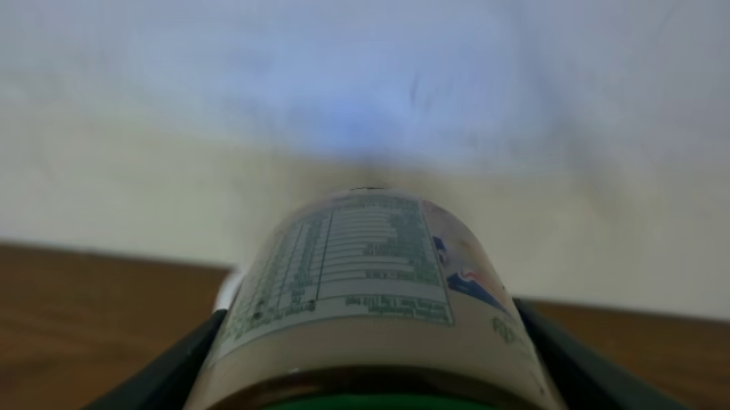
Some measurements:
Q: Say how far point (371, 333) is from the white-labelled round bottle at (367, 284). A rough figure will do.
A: approx. 1 cm
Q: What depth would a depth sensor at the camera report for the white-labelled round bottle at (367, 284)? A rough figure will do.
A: approx. 7 cm
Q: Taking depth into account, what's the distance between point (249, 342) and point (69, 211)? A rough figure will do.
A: approx. 24 cm
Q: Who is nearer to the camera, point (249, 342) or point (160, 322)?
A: point (249, 342)
